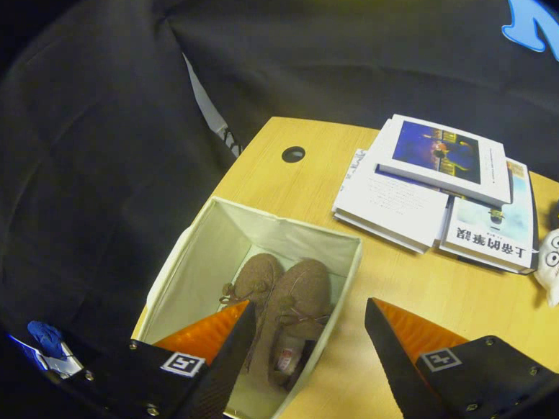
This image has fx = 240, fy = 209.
Operator: Need the farther of the point at 457,310 and the point at 248,39 from the camera. Reply in plain English.
Robot: Of the two, the point at 457,310 and the point at 248,39, the farther is the point at 248,39.
Operator: Determine whether the spot located at 419,289 is positioned at a distance of less than 77 centimetres from the camera. Reply YES or NO.
Robot: YES
Operator: The open storage box located at 188,261 — depth? Use centimeters. Reply in plain English.
Robot: In camera coordinates, the open storage box located at 188,261 has a depth of 28.2 centimetres.
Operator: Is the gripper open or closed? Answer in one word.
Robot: Open
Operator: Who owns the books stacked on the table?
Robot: The photo can't tell me who owns the books.
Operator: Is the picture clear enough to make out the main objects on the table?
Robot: Yes, the main objects are clear enough to make out, though the image is a little soft and grainy.
